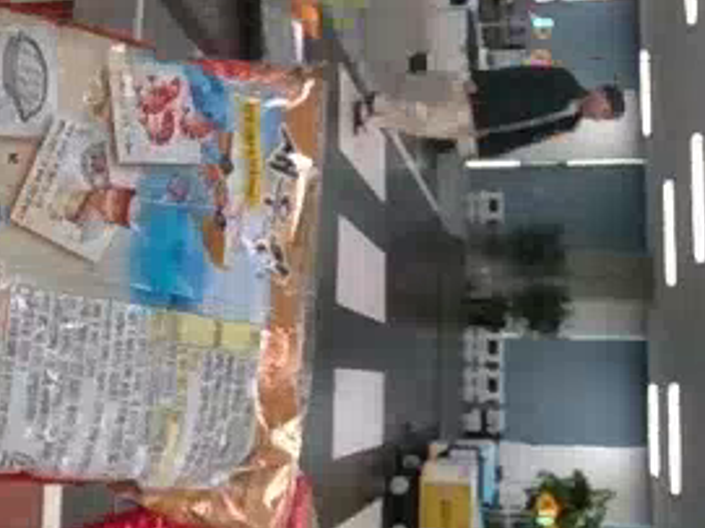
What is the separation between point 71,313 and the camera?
30.2cm

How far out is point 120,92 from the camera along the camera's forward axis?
0.318m

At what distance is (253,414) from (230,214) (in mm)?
66

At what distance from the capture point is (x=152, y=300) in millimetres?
317

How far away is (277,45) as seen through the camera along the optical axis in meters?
1.542

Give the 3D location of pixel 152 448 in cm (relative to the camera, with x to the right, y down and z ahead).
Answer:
(-6.2, 5.7, 31.5)

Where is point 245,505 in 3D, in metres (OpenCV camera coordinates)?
(-0.036, 0.081, 0.343)

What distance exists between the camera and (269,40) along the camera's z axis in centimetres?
149.9

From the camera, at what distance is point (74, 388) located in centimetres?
30.0

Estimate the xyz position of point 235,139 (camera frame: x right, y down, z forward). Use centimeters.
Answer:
(-4.0, -4.2, 34.2)

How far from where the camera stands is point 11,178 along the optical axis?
11.62 inches

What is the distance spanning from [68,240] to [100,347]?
34mm

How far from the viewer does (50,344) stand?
298 millimetres

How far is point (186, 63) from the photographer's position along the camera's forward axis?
33.4 centimetres
